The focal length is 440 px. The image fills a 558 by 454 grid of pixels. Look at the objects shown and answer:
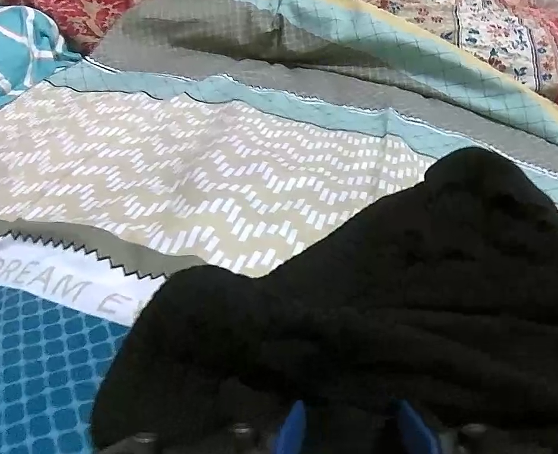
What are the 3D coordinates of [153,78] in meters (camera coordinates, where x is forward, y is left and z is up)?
(0.546, 0.169, 0.198)

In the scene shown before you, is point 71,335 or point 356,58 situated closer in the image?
point 71,335

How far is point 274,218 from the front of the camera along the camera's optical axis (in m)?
0.29

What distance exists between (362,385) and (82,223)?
0.21 m

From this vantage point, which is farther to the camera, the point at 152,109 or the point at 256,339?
the point at 152,109

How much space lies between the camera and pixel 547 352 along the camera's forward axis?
16.5cm

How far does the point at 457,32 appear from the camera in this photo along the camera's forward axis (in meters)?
0.59

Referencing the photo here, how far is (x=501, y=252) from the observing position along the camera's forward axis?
0.22 metres

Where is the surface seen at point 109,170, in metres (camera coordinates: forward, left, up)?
(0.339, 0.138, 0.049)

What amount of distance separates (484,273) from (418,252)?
0.04 metres

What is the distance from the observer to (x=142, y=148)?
14.71 inches

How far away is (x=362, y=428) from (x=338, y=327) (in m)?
0.04

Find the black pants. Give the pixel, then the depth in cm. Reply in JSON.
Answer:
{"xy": [466, 313], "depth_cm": 18.6}

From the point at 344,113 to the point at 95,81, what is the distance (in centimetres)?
32.9

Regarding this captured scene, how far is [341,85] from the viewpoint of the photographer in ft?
1.90

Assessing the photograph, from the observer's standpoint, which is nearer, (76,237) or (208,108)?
(76,237)

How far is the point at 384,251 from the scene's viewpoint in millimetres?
224

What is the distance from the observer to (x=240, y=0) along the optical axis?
2.130ft

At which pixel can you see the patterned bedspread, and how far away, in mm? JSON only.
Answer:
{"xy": [170, 182], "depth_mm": 327}
